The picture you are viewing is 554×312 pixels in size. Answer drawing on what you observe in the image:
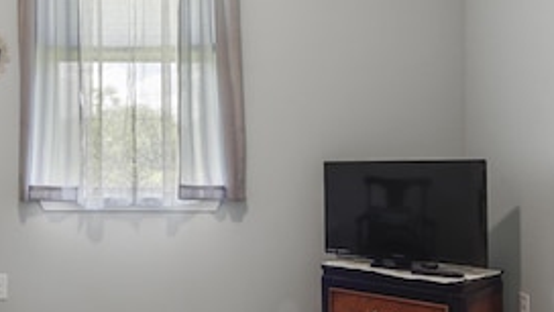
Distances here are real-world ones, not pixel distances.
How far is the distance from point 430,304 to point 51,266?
5.98 ft

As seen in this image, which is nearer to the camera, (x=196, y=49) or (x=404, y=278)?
(x=404, y=278)

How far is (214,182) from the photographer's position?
3.24 meters

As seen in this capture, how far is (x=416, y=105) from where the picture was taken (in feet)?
11.0

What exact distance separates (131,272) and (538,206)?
1901 millimetres

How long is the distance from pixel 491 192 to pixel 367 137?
0.66 m

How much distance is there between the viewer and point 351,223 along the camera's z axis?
118 inches

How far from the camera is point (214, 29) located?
3211 millimetres

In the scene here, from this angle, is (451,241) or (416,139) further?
(416,139)

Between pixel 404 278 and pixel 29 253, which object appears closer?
pixel 404 278

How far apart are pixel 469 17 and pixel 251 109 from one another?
3.86 feet

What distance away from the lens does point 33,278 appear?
3174 millimetres

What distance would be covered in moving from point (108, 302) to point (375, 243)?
4.45ft

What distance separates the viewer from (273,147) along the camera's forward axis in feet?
10.8

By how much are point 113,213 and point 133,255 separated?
0.24 meters

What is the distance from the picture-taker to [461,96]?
3379 mm

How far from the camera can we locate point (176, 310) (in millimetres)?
3250

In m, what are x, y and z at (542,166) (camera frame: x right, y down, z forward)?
(1.06, 0.04, 2.67)

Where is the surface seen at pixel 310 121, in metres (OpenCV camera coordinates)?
(0.16, -0.17, 3.32)

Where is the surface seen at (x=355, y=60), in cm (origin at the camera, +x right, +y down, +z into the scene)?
(39, -48, 334)

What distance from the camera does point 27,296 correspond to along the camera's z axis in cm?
317
